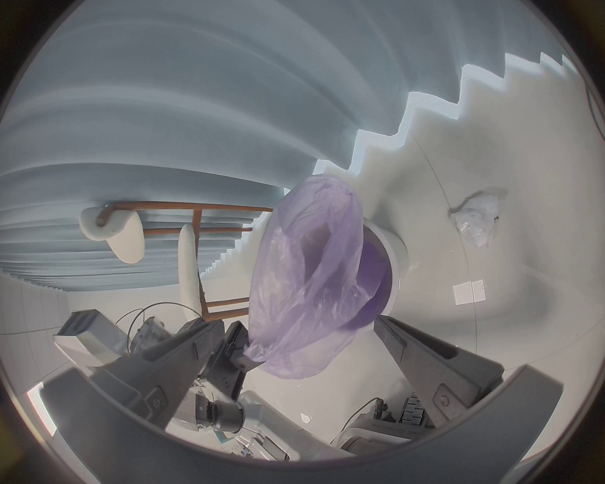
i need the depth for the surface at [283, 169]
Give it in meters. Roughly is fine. Depth: 0.52m.
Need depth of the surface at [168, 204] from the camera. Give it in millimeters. Close to 435mm.
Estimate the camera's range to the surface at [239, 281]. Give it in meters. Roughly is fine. Around 1.15m.
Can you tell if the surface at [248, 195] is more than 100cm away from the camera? no
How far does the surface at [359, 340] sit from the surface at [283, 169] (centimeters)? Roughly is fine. My estimate is 65cm.
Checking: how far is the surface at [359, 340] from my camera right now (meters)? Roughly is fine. The surface at [359, 340] sits about 0.51m away.
